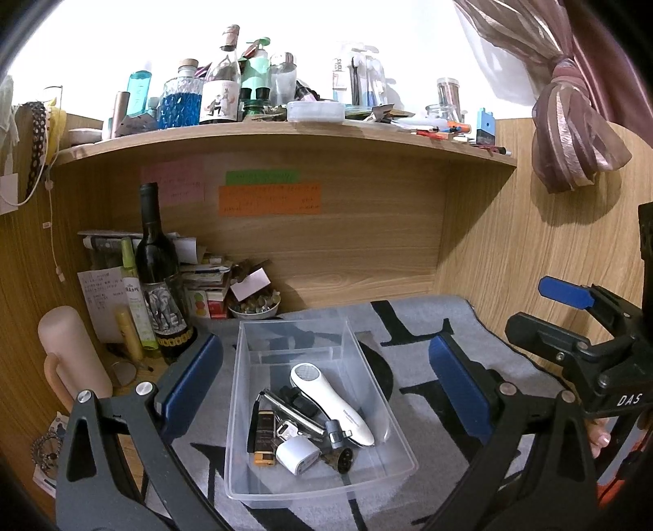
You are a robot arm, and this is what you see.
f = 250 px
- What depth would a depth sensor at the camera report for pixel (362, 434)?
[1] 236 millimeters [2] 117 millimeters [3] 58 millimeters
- 1
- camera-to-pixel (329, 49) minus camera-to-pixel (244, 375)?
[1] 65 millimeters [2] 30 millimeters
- 1
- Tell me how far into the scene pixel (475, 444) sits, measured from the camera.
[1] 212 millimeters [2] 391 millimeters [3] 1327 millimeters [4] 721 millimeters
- 1
